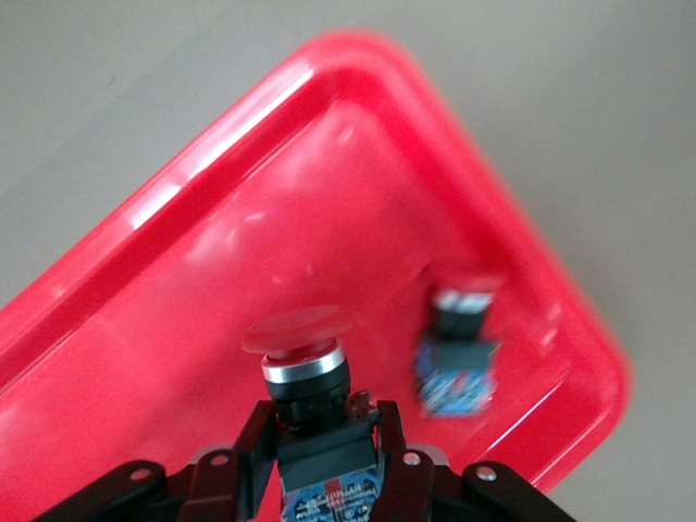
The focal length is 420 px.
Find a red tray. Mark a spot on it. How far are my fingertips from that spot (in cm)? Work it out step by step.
Where the fingertips would meet: pixel (324, 425), depth ≈ 16.4 cm
Red tray: pixel (339, 182), depth ≈ 21.9 cm
Forward = object depth - fingertip depth = 21.9 - 16.4 = 5.5 cm
Right of the fingertips ≈ 0.4 cm
Down from the fingertips ≈ -10.6 cm
Straight-line distance = √(forward² + right² + down²) = √(5.5² + 0.4² + (-10.6)²) = 11.9 cm
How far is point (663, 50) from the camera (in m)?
0.238
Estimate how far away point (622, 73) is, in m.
0.236
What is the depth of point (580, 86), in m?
0.233
